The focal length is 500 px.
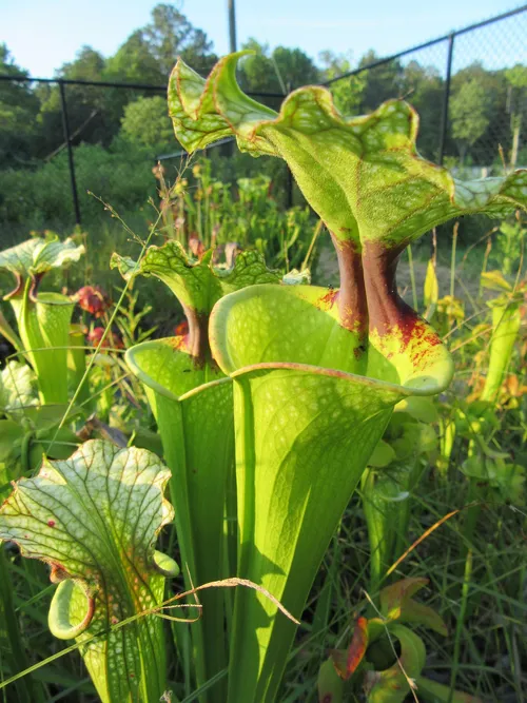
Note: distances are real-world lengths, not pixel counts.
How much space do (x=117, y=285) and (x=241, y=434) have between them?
159 inches

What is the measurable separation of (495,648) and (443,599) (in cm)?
23

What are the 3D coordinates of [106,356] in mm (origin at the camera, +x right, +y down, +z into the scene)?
(-501, 17, 1611)

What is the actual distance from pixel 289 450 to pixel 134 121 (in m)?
16.2

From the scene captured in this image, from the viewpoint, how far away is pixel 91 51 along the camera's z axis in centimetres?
2441

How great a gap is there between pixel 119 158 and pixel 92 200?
15.9ft

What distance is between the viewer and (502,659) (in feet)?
3.70

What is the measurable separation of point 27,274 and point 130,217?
671 centimetres

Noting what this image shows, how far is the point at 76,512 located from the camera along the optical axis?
535 millimetres

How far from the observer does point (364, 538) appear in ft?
4.55

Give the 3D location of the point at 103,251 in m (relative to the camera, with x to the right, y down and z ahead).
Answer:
(-1.52, -0.95, 4.80)

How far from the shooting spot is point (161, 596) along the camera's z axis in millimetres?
570

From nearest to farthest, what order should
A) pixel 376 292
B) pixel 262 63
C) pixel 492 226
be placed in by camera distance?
pixel 376 292 < pixel 492 226 < pixel 262 63

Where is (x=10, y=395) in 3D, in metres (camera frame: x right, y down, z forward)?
(-0.53, 0.09, 1.05)

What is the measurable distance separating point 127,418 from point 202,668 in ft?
3.21

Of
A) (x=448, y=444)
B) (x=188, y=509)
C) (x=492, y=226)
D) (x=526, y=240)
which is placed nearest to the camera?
(x=188, y=509)

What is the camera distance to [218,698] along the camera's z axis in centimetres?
77

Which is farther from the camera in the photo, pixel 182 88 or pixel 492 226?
pixel 492 226

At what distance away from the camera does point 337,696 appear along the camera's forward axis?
771 mm

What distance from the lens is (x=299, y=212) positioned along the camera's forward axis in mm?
4895

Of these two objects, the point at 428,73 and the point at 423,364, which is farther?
the point at 428,73

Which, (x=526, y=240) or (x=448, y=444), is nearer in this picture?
(x=448, y=444)

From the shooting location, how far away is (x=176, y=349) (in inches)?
29.1
